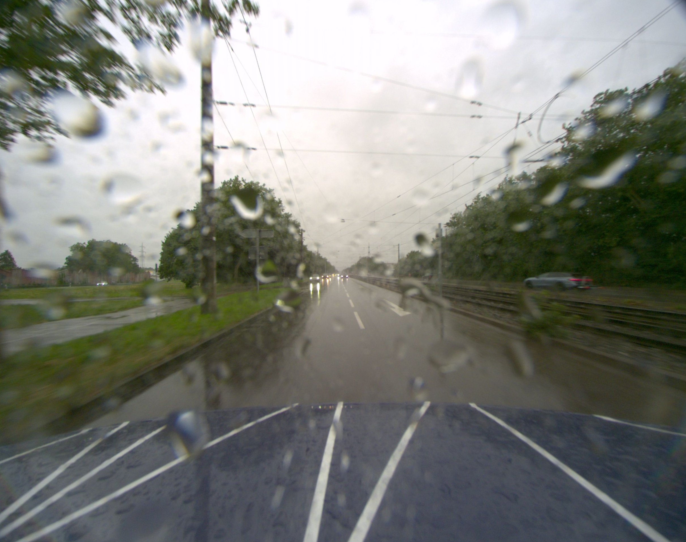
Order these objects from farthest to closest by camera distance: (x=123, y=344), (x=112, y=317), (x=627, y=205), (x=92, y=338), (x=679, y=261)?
(x=627, y=205)
(x=679, y=261)
(x=112, y=317)
(x=92, y=338)
(x=123, y=344)

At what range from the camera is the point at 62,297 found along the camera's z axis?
74.7 feet

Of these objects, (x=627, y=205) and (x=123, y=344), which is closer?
(x=123, y=344)

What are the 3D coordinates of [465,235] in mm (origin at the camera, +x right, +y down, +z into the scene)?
(21687, -6343, 45943)

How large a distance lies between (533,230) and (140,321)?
40.2 meters

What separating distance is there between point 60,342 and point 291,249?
4004 cm

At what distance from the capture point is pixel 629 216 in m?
26.0

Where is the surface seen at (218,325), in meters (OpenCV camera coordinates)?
(-3.59, 1.57, 7.38)

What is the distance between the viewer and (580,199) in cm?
2366

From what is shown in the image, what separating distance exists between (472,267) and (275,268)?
40490 mm

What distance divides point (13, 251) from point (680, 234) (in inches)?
4938

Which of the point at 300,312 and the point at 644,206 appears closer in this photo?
the point at 300,312

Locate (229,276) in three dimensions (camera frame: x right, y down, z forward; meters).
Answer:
(-17.79, 0.83, 40.04)

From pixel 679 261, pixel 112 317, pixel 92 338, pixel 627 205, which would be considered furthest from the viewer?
pixel 627 205

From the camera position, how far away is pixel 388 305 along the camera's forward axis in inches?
484

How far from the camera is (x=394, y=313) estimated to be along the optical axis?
10106 mm

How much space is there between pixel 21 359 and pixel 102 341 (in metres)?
1.45

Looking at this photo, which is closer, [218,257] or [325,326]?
[325,326]

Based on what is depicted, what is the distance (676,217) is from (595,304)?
56.9ft

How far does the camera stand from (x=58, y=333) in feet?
25.6

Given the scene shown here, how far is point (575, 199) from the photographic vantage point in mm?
24262

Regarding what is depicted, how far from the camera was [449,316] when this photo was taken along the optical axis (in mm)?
9237

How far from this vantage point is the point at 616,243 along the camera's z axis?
75.9ft
